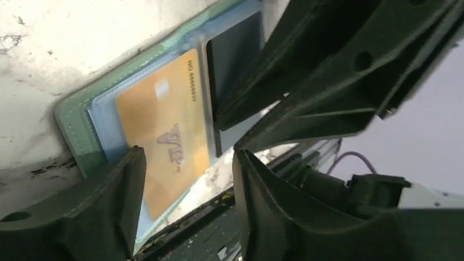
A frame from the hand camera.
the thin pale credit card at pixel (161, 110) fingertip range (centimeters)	3
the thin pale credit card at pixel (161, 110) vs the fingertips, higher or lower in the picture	higher
